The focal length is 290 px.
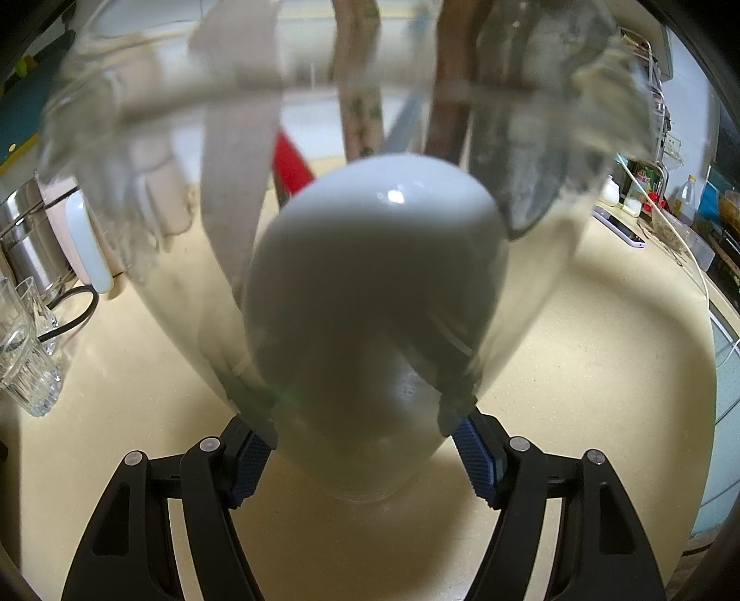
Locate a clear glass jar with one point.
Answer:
(532, 301)

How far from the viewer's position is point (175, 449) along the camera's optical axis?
0.415 ft

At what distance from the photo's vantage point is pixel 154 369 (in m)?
0.17

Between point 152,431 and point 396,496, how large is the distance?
151 mm

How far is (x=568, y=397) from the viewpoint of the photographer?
0.15 metres

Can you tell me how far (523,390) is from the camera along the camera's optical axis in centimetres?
15.8

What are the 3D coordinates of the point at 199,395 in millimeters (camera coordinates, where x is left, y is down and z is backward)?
(105, 53, -156)

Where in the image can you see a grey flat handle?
(236, 176)

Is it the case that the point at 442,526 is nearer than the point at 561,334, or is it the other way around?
the point at 442,526

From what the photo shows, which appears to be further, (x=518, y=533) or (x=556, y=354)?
(x=556, y=354)

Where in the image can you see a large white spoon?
(375,259)

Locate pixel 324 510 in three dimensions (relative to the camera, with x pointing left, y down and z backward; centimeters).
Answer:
(1.8, 9.6, -11.3)

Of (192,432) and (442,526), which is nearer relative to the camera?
(442,526)

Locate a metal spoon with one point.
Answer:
[523,153]

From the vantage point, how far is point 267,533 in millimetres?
101

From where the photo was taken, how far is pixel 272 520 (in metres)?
0.11

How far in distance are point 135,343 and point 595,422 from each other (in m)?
0.35

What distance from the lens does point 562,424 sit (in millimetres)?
136

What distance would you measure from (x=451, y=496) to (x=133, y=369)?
0.23m

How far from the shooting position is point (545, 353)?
0.583 ft

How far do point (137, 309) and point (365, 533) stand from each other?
10.48 inches
